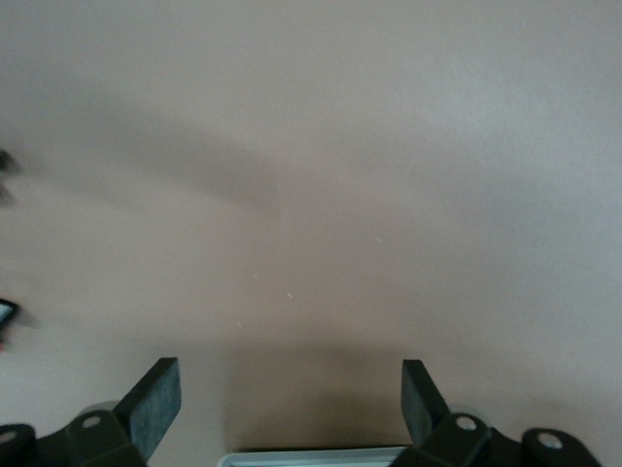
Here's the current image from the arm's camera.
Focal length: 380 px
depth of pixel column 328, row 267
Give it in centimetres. 33.7
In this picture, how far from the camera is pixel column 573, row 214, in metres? 0.325
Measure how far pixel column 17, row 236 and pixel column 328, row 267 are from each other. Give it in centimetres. 26.4
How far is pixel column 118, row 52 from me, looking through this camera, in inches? 10.1
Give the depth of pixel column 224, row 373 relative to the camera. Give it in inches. 15.3
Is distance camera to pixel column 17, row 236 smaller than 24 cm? no
